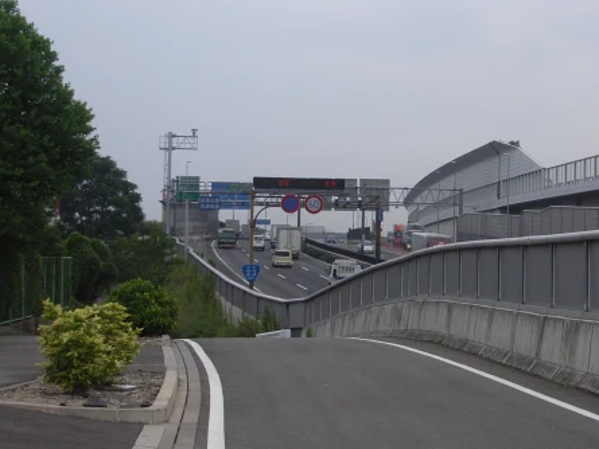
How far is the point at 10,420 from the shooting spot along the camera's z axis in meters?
10.7

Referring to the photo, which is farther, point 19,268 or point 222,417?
point 19,268

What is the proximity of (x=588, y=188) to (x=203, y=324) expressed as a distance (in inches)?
719

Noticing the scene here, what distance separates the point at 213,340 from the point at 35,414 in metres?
14.0

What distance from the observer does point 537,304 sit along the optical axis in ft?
53.5

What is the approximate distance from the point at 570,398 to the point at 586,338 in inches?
49.1

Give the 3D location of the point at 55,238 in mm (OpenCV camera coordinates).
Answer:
(-7880, 445, 35067)

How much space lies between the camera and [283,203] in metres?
62.2

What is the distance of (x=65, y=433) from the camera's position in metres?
10.3

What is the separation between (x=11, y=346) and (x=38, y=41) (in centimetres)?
1004

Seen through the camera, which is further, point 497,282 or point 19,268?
point 19,268

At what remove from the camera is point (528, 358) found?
1574 cm

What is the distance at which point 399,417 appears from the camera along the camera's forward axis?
11377 mm

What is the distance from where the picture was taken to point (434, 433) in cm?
1032

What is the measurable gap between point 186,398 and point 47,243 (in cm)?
2022

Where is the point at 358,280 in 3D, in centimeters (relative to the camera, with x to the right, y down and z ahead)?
(186, 174, 3341)

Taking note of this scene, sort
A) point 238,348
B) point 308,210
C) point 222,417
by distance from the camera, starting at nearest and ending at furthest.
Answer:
point 222,417
point 238,348
point 308,210

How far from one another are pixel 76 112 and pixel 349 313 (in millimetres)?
10617

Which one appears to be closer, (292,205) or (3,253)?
(3,253)

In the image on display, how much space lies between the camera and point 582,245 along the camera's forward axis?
47.6 ft

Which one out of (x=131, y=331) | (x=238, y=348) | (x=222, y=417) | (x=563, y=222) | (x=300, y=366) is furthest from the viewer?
(x=563, y=222)

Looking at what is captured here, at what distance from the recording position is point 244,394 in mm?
13671

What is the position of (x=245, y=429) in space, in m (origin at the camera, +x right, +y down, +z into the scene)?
(-0.54, 2.07, 10.90)
